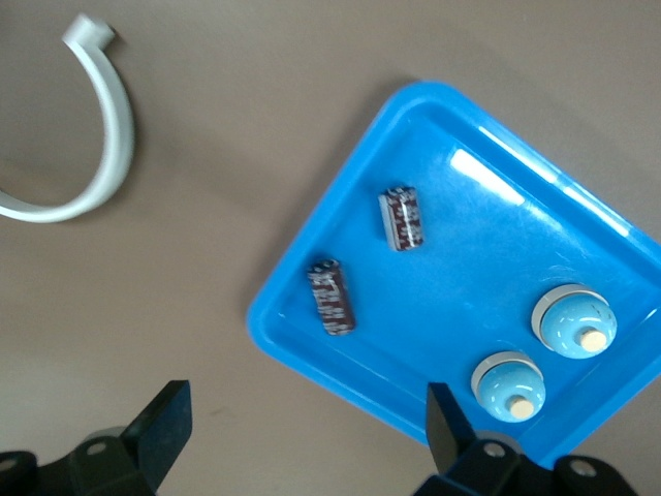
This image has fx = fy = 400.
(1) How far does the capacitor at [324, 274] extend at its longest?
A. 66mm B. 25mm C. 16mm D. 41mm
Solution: A
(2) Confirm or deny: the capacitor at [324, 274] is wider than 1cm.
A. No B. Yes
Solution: B
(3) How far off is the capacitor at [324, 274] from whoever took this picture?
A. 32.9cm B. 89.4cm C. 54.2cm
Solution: A
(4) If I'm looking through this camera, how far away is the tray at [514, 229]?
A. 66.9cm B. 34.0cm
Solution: B
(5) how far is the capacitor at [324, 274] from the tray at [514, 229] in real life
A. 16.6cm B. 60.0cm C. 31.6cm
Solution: A
